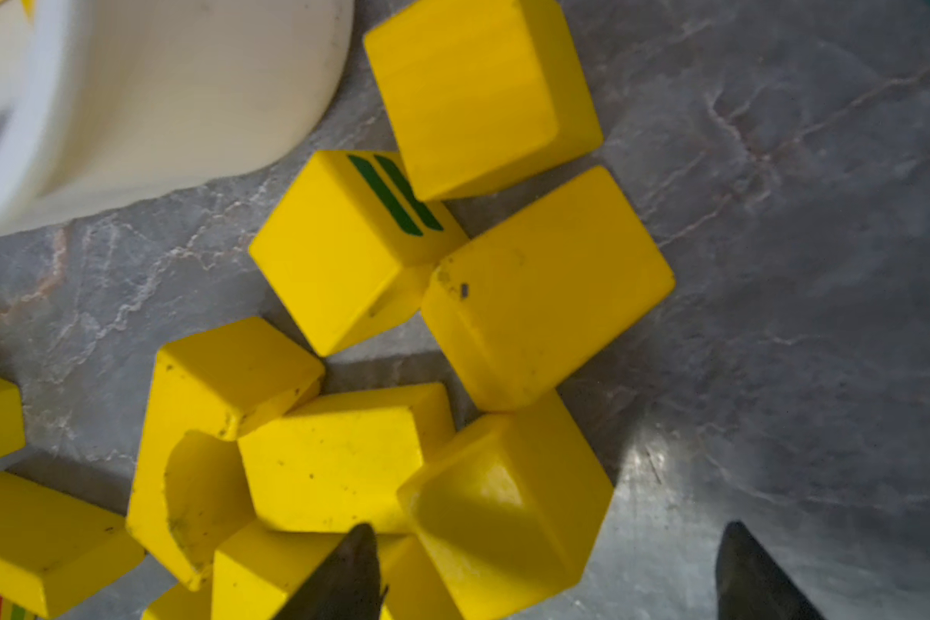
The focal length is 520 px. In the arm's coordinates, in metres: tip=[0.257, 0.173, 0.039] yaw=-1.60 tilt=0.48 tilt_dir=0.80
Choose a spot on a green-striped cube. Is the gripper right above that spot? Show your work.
Green-striped cube: pixel (351, 251)
Where the gripper would land: (545, 558)
Gap right in the image ≈ -0.041 m
Gap up in the image ≈ 0.051 m
Image right, in the arm's axes = (cos(yaw), sin(yaw)) = (cos(-1.60), sin(-1.60)) = (-0.029, -1.000)
Image up, in the arm's axes = (-sin(yaw), cos(yaw)) = (1.000, -0.029)
Move = gap right · image right + gap up · image up = -0.041 · (-0.029, -1.000) + 0.051 · (1.000, -0.029) = (0.052, 0.040) m
Target = tip + move = (0.257, 0.173) + (0.052, 0.040) = (0.309, 0.213) m
Distance to move = √(0.052² + 0.040²) = 0.066 m
Lined up (within 0.02 m)? 0.066 ≥ 0.02, so no
